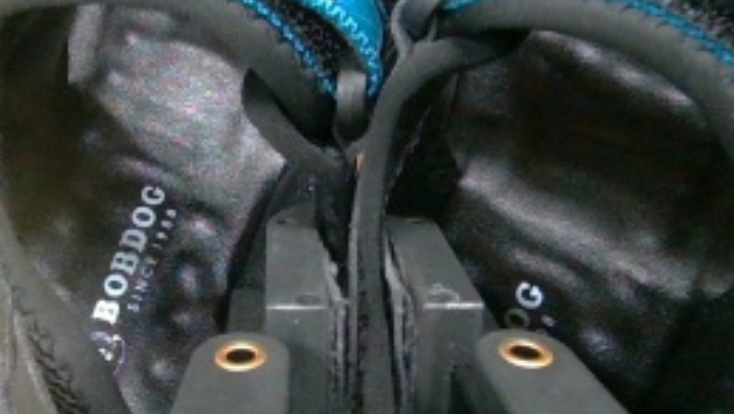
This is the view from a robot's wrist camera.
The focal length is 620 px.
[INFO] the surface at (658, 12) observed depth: 8.1 cm
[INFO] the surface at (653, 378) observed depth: 12.5 cm
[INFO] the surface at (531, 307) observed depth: 13.4 cm
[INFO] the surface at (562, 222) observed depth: 14.2 cm
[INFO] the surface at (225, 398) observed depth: 6.3 cm
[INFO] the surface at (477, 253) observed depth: 13.8 cm
